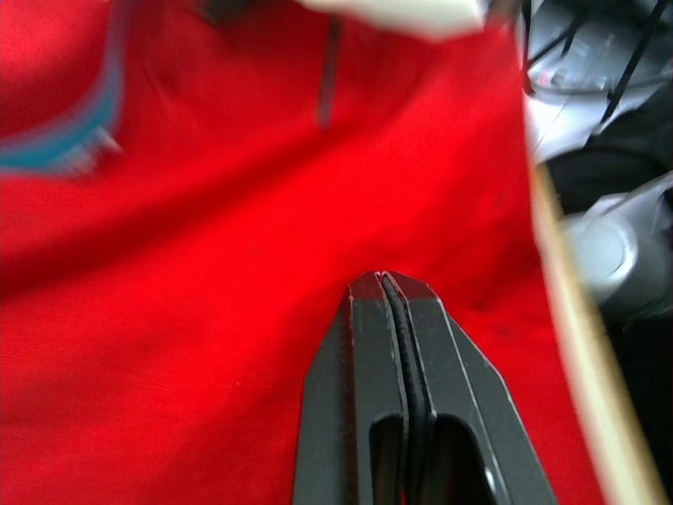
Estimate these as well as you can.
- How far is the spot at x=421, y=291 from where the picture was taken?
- 3.1 inches.
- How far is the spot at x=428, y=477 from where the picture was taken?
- 2.4 inches.
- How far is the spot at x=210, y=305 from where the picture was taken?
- 3.6 inches.
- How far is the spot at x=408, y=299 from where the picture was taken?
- 3.0 inches.
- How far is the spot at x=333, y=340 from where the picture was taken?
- 2.8 inches.
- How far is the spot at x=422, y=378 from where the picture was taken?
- 2.4 inches.
